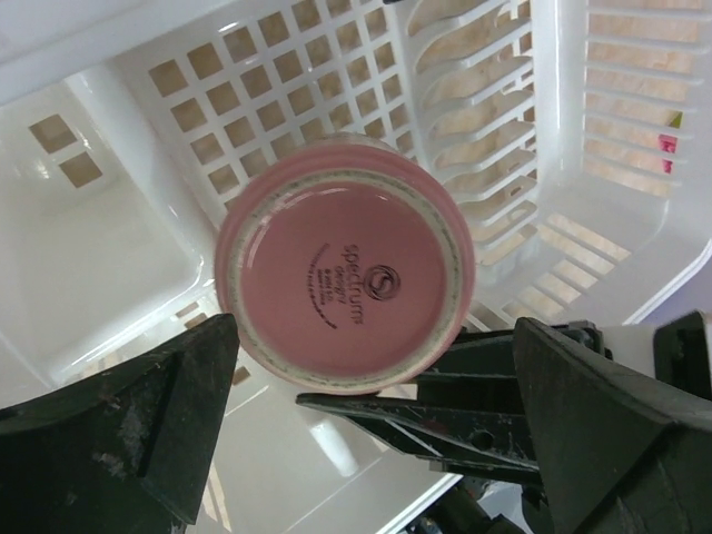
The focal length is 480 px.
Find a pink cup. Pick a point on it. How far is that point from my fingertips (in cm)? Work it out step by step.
Where the fingertips would meet: at (371, 329), depth ≈ 14.9 cm
Pink cup: at (345, 261), depth ≈ 15.6 cm
Forward = object depth - fingertip depth = 15.6 - 14.9 = 0.7 cm
Right of the fingertips ≈ -0.9 cm
Down from the fingertips ≈ -2.1 cm
Total distance = √(forward² + right² + down²) = √(0.7² + (-0.9)² + (-2.1)²) = 2.4 cm
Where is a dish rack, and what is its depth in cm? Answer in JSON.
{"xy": [70, 152], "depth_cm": 22.8}
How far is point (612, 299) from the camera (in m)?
0.376
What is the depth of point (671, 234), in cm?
37.2
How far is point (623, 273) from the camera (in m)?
0.380
